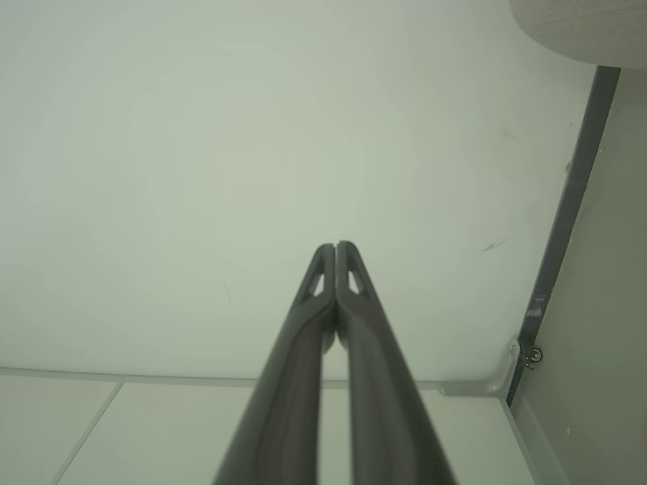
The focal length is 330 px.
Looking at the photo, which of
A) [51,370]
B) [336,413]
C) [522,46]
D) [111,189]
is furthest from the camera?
[51,370]

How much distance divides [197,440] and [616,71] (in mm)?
1271

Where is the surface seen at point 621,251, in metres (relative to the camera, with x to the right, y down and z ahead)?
(0.579, 0.018, 0.642)

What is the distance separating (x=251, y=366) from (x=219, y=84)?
80.8 cm

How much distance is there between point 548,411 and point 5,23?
1.537m

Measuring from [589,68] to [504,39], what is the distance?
177 millimetres

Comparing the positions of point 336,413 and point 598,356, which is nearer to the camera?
point 598,356

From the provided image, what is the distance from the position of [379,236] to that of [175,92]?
1.793ft

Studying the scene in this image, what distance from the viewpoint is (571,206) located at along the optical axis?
757 millimetres

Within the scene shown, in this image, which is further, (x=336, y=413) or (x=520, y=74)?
(x=336, y=413)

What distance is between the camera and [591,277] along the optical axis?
724mm

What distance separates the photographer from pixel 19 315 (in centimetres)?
97.5

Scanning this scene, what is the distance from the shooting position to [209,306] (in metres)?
0.932

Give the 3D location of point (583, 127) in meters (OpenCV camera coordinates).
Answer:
(0.534, -0.236, 0.677)

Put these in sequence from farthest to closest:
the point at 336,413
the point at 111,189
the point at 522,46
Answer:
1. the point at 336,413
2. the point at 111,189
3. the point at 522,46

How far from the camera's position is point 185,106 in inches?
26.71

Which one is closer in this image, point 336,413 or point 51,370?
point 336,413

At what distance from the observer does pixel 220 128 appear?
2.300 feet

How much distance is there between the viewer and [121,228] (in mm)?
818

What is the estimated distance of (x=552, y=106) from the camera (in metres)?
0.665

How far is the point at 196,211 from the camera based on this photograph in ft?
2.615

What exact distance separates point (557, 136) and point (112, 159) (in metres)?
0.961

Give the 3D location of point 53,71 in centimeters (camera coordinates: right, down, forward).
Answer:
(-54.6, -34.6, 64.3)
